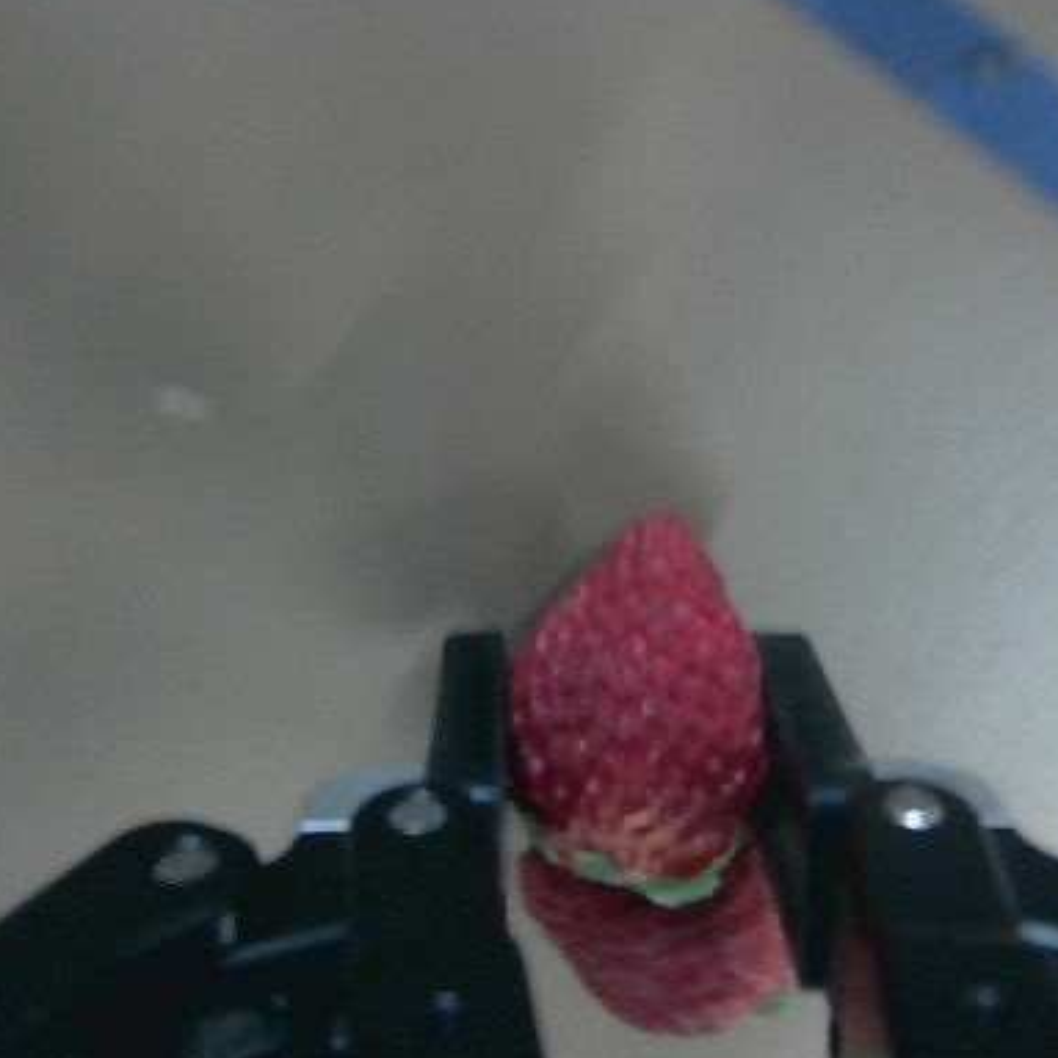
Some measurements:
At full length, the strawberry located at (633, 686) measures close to 3.9 centimetres.
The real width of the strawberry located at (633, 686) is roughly 2.6 centimetres.
